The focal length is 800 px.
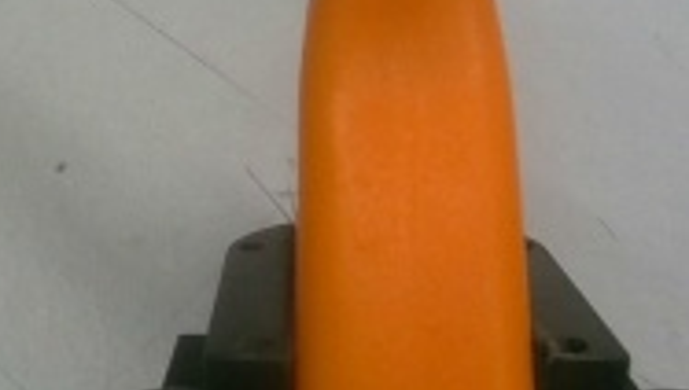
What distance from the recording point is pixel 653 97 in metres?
0.218

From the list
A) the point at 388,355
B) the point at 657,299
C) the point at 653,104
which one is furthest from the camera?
the point at 653,104

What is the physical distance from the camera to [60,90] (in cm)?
21.4

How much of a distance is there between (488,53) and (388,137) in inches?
0.58

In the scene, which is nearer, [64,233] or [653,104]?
[64,233]

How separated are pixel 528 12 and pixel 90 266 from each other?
137 mm

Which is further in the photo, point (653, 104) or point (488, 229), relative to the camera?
point (653, 104)

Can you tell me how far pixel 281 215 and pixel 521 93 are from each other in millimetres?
72

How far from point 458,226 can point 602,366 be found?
0.019 m

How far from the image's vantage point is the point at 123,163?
0.668 feet

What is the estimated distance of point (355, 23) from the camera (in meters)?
0.087

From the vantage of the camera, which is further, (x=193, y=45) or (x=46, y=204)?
(x=193, y=45)

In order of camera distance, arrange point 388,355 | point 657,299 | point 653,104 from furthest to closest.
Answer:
1. point 653,104
2. point 657,299
3. point 388,355

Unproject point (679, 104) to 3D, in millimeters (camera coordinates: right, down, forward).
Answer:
(88, -23, 217)

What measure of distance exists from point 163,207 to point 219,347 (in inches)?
4.91

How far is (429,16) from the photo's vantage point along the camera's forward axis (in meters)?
0.087

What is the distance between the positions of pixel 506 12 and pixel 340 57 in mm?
155

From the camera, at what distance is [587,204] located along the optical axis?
0.202 meters

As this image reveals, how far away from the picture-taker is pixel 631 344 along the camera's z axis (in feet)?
0.607

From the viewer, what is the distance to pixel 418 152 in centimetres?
8.2

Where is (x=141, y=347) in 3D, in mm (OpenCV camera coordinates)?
(-47, 35, 181)

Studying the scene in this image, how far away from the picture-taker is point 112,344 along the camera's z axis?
18.1cm

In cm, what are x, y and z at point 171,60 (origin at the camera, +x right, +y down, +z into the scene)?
(-4.7, -3.6, 21.9)
